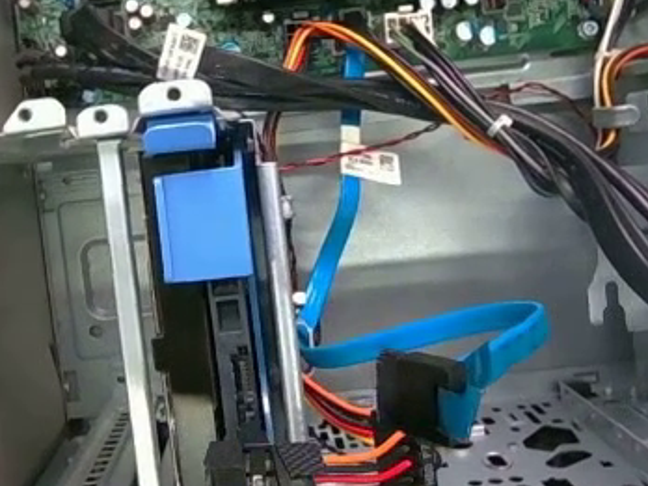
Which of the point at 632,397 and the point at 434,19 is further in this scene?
the point at 632,397

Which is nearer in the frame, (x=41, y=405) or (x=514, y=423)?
(x=41, y=405)

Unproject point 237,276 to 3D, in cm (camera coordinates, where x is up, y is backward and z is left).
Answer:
(-0.8, -18.0, 2.1)

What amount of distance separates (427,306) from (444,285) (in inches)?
0.47

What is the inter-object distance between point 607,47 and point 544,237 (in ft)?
0.284

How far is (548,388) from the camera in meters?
0.354

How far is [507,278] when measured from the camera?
1.152 feet

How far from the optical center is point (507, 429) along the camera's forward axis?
320 millimetres

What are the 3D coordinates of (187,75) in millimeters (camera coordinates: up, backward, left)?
(57, -244, 46)

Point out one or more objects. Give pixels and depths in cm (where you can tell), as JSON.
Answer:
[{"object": "metal drive cage", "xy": [110, 297]}, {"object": "disk", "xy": [189, 203], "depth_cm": 17.6}]

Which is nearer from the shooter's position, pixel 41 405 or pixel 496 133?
pixel 496 133

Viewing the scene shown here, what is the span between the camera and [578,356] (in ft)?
1.174

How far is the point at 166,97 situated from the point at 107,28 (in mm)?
99

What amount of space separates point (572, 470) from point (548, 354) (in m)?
0.084

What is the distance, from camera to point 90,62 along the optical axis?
0.265 meters

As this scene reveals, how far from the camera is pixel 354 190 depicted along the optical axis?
0.270 meters

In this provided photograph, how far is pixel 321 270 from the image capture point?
0.272 m

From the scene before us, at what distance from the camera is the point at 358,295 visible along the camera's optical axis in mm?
346
